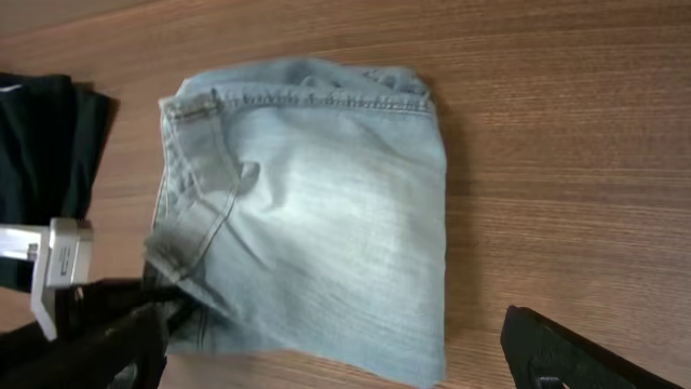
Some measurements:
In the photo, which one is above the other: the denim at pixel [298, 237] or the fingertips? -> the denim at pixel [298, 237]
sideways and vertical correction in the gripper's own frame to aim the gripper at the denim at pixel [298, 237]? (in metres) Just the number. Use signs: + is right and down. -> -0.036, 0.079
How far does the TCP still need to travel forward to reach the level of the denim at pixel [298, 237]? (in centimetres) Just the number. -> 17.1
